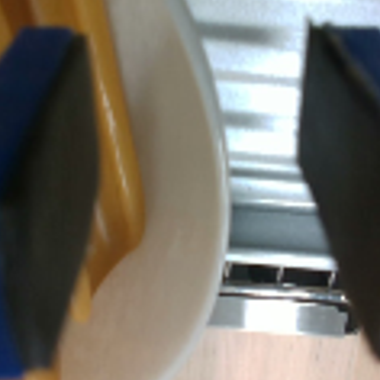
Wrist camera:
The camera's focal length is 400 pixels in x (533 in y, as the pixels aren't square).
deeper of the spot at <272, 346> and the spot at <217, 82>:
the spot at <272, 346>
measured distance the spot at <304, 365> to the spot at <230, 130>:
14.9 centimeters
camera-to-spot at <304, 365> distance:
28.8 centimeters
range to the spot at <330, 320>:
26.9 centimeters
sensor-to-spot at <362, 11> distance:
19.5 centimeters
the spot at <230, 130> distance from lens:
21.9 centimeters
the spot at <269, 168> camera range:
22.8 centimeters
